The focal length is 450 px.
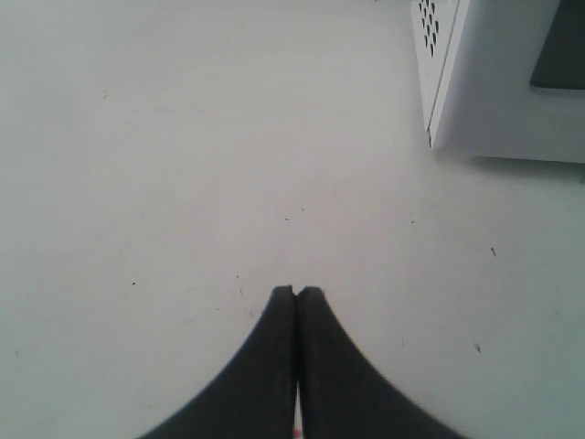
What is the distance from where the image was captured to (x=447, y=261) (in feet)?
0.97

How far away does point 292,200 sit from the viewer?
0.34 metres

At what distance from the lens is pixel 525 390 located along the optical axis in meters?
0.23

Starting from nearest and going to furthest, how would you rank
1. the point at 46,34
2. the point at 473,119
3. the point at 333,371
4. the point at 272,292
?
the point at 333,371 < the point at 272,292 < the point at 473,119 < the point at 46,34

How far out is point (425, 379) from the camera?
237 mm

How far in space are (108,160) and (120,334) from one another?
0.17 metres

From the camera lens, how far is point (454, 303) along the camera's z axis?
10.66 inches

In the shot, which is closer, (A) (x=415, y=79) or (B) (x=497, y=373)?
(B) (x=497, y=373)

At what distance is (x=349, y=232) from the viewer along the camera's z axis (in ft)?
1.03

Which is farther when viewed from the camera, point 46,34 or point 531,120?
point 46,34

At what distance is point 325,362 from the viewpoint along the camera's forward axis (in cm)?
8.0

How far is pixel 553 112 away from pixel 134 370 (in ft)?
1.02

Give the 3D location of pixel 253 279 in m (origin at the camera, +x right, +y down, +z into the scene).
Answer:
(-0.024, 0.051, 0.286)

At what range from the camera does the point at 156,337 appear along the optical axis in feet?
0.85

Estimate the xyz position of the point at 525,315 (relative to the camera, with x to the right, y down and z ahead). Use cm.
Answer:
(13.6, 6.7, 26.4)

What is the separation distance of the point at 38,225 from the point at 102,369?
13.5 centimetres

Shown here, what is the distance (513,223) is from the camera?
317 millimetres

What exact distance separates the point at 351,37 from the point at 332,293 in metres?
0.37

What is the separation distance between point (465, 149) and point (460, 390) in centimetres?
17.6

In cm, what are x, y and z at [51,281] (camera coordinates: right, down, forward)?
(-15.2, 5.2, 28.9)

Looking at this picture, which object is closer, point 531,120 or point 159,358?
point 159,358

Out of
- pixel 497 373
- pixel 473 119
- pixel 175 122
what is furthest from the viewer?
pixel 175 122

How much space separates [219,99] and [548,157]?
0.966ft
